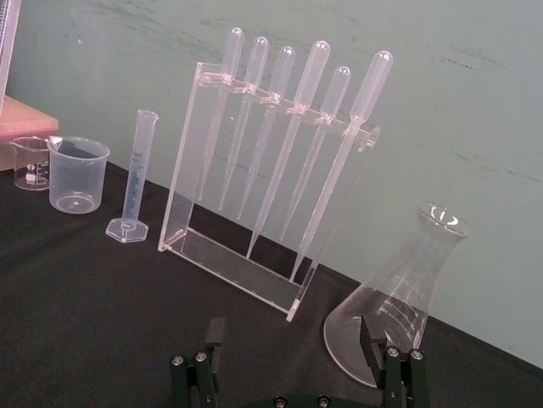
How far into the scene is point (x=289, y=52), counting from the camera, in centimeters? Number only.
25.8
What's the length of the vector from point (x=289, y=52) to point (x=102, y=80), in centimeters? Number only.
66.8
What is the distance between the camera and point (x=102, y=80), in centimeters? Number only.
75.9
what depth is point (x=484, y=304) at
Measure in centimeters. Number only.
64.9
